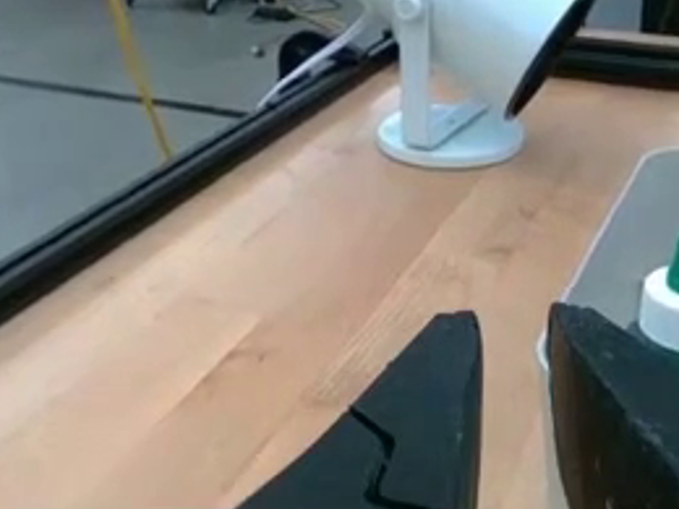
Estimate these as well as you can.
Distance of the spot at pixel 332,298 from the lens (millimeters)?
433 millimeters.

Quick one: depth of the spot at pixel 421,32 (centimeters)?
52.2 centimeters.

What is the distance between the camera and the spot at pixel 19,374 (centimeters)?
39.4 centimeters.

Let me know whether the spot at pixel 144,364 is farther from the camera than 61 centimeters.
No.

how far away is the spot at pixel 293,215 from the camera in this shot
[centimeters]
51.3 centimeters.

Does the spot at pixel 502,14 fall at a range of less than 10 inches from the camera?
No.

